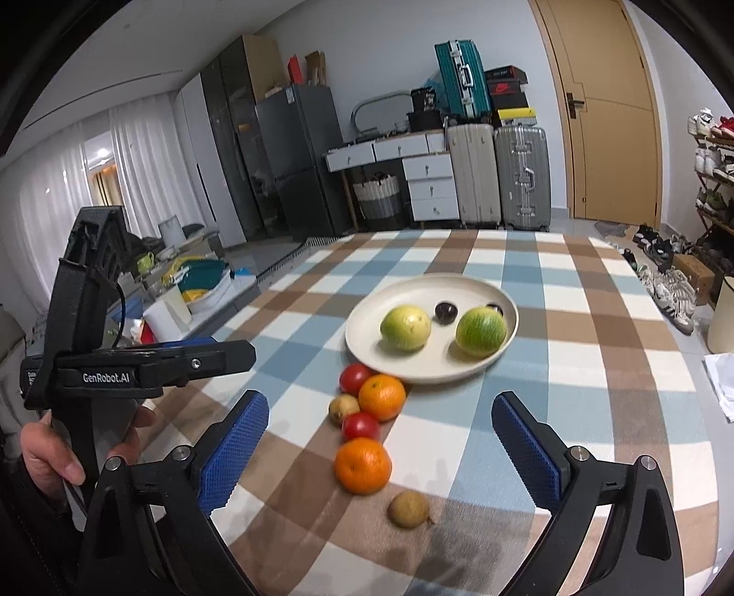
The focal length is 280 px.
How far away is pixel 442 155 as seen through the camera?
1.846 m

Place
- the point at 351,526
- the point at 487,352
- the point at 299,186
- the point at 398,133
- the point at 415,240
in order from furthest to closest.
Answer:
the point at 299,186, the point at 398,133, the point at 415,240, the point at 487,352, the point at 351,526

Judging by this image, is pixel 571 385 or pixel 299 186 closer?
pixel 571 385

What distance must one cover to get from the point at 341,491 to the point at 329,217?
2.632 m

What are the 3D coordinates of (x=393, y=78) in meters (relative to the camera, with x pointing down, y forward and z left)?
(-2.226, 1.923, -0.121)

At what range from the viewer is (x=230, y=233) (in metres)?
3.405

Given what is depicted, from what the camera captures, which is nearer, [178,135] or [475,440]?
[475,440]

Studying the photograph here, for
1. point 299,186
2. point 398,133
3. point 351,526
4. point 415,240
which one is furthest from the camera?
point 299,186

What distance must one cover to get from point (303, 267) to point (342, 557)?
0.632 m

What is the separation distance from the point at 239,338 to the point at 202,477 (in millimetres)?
446

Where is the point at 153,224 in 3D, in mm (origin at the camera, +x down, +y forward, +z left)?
(-1254, 2727, 3068)

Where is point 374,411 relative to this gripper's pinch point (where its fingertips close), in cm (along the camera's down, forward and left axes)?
(5.1, 12.0, 0.7)

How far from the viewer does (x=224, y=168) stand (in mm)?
2807

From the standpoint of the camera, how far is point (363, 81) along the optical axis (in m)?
2.032

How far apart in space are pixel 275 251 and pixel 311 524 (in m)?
2.976

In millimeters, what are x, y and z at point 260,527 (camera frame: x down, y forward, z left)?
(184, 179, 105)

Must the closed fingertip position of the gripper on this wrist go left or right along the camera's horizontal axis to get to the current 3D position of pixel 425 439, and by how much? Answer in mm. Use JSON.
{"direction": "right", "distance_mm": 40}

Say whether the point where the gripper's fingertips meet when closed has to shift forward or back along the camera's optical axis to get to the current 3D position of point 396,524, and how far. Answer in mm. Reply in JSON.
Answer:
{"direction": "forward", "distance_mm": 45}

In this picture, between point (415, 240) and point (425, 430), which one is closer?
point (425, 430)

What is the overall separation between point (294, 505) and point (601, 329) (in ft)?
1.347

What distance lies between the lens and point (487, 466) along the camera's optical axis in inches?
7.87

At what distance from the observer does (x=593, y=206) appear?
6.233ft

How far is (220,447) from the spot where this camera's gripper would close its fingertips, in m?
0.078

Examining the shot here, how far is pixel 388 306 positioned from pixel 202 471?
37.8 centimetres

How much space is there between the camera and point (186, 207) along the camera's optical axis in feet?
10.249

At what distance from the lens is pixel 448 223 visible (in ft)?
7.323

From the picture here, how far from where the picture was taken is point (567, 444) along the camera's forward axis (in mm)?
192
